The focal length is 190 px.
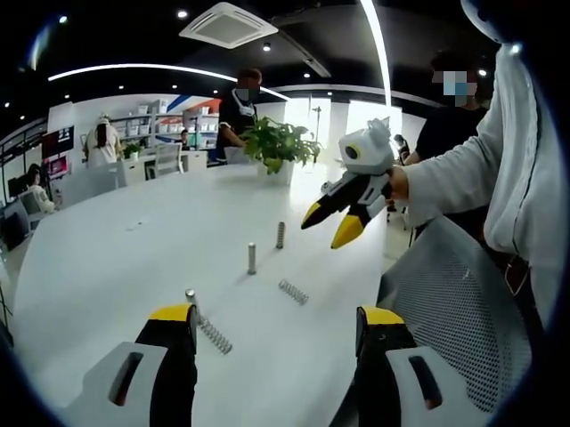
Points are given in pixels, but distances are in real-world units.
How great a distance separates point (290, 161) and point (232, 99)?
951 millimetres

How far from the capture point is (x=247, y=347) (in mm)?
188

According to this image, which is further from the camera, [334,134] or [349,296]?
[334,134]

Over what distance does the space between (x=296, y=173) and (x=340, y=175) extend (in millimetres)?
399

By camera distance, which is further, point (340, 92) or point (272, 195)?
point (340, 92)

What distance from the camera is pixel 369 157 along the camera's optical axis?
0.779 ft

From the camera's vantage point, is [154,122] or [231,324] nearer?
[231,324]

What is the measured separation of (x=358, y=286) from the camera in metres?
0.300

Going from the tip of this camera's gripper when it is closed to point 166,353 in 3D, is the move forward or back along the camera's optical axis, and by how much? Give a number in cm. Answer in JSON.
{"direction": "back", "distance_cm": 6.2}

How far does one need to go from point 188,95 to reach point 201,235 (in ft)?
19.242

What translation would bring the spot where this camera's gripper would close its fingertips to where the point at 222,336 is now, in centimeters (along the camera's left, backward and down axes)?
(7.8, -8.1, 8.5)

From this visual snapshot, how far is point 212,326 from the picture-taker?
207 mm

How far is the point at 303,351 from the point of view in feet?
0.615

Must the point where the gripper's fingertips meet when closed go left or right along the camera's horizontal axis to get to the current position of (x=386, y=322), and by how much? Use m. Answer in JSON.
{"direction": "right", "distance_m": 0.052}

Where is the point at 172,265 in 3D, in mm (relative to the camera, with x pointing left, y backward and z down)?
(206, -306, 82)

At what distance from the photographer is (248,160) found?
61.44 inches

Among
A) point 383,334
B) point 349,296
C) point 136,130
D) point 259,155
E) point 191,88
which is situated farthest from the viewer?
point 191,88

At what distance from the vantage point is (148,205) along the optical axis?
0.572 m

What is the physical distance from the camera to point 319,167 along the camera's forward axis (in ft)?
5.690

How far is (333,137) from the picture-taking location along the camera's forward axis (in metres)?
4.642

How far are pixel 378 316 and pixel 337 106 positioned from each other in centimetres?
549.8

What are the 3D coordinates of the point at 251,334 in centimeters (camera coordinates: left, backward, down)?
(3.8, -20.7, 14.2)

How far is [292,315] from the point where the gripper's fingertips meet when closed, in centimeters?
14.6

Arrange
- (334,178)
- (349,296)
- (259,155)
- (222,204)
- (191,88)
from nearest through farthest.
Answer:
1. (349,296)
2. (222,204)
3. (259,155)
4. (334,178)
5. (191,88)

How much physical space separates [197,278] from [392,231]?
2.861m

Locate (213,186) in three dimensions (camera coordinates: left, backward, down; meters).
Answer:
(0.324, -0.844, -0.169)

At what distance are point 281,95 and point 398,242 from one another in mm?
5098
